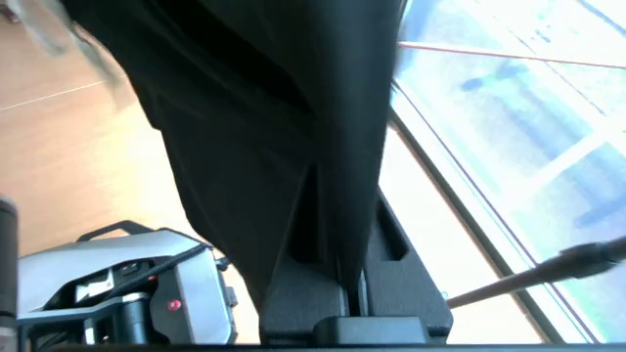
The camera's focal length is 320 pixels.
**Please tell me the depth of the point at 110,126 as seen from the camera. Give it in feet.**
4.4 feet

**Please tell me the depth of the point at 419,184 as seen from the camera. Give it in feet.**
4.3 feet

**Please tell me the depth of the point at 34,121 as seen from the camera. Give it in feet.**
4.5 feet

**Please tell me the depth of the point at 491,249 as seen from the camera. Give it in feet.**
3.9 feet

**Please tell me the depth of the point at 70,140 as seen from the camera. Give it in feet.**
4.3 feet

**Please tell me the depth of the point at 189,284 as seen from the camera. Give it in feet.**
2.7 feet

